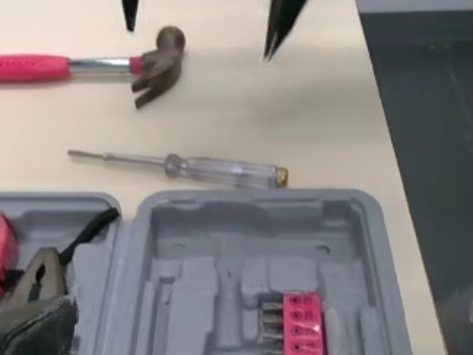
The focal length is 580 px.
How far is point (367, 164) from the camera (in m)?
0.321
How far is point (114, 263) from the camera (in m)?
0.264
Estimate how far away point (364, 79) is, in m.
0.372
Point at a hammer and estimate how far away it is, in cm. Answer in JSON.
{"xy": [54, 63], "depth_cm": 38.3}
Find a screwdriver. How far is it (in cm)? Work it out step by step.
Position in the image: (180, 165)
Opposite edges: (69, 155), (286, 179)
Span in pixels = sqrt((286 - 69)^2 + (179 - 155)^2) = 218 px
Physical span ≈ 13.0 cm
Depth = focal length * physical span / span in pixels = 580 * 13.0 / 218 = 34.6 cm
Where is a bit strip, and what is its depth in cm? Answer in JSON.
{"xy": [304, 349], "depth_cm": 23.2}
